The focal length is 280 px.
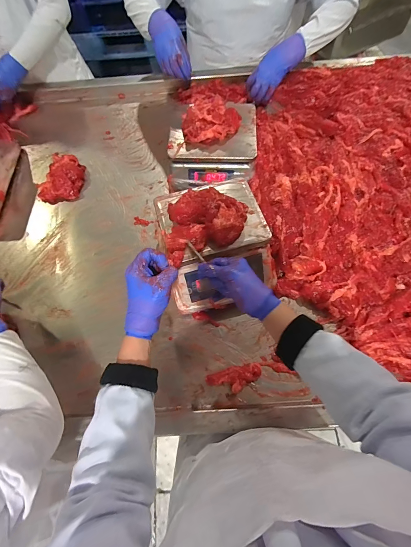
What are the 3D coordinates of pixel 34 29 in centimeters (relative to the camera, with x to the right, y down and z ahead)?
(-47.0, -67.0, 77.8)

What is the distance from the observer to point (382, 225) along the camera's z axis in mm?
642

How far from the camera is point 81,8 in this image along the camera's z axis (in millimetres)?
1628

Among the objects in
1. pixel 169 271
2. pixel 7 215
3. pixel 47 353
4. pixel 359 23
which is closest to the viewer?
pixel 169 271

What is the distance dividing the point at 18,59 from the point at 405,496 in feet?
3.86

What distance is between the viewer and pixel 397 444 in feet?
0.95

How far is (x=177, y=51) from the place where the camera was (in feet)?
2.23

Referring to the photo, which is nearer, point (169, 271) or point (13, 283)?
point (169, 271)

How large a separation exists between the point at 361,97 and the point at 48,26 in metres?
0.90

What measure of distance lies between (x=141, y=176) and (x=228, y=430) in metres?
0.69

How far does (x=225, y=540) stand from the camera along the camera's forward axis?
0.18 meters

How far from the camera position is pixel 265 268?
59.1 centimetres

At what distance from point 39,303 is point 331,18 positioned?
102.8 centimetres

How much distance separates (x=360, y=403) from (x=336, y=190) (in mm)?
489

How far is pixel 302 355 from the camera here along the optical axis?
1.330ft

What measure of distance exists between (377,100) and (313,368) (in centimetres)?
80.2

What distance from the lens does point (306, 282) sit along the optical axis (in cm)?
63.7

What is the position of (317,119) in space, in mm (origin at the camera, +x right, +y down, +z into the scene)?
(324, -444, 820)

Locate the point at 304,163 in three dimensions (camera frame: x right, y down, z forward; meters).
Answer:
(0.263, -0.292, 0.752)

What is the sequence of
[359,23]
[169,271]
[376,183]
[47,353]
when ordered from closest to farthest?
[169,271] < [47,353] < [376,183] < [359,23]

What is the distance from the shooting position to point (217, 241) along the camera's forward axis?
530 mm

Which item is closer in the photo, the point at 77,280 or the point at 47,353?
the point at 47,353

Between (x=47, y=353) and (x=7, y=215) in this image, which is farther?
(x=7, y=215)
